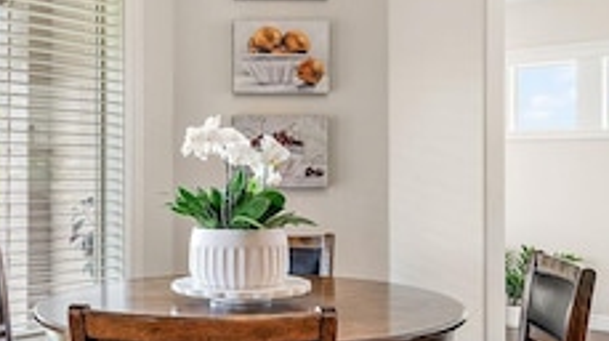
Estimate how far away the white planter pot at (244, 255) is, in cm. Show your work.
Edges: (188, 258), (288, 258)
True size ≈ 25.1 cm
Apparent size = 288 - 188 = 100 px
Focal length ≈ 800 px
Depth = focal length * true size / apparent size = 800 * 25.1 / 100 = 200.8 cm
